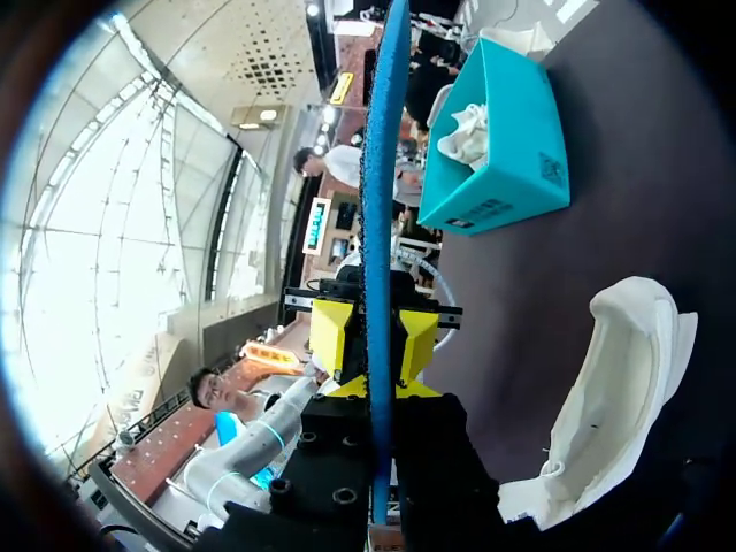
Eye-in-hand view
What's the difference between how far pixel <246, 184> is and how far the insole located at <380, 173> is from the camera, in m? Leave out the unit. 5.29
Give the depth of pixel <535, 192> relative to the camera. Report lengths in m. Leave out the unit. 0.25
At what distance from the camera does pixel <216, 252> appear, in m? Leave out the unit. 4.99
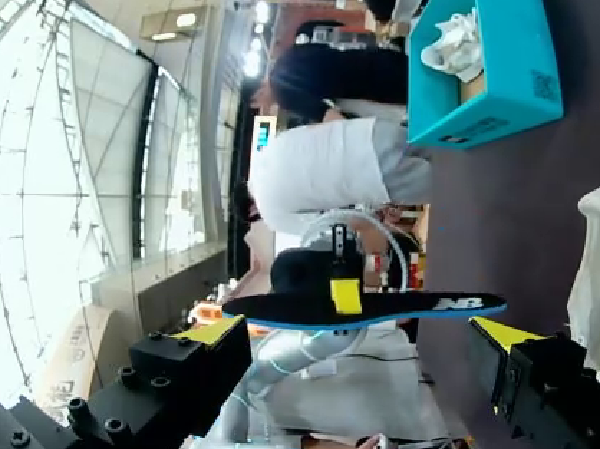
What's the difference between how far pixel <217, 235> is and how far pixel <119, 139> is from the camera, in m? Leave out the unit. 2.29
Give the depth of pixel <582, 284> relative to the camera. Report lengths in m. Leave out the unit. 0.19
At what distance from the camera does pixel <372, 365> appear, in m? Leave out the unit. 0.96
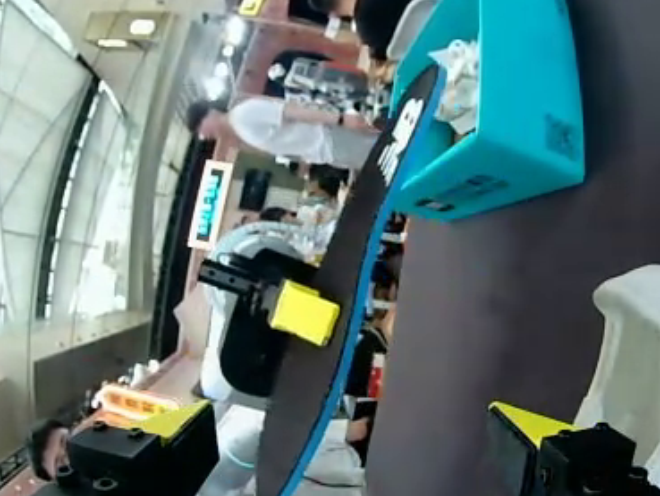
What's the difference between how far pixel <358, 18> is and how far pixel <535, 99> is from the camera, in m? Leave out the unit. 1.17
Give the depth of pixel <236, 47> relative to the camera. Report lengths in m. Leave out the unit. 5.70
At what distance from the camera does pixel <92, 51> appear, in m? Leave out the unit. 4.82
